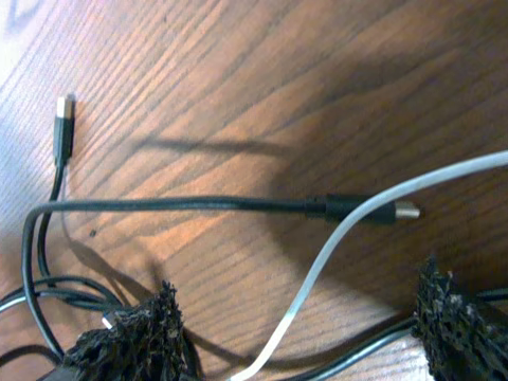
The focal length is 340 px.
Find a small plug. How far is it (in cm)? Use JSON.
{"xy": [62, 139], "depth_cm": 22.3}
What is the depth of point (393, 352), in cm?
10.8
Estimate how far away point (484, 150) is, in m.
0.09
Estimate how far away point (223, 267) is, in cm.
15.0
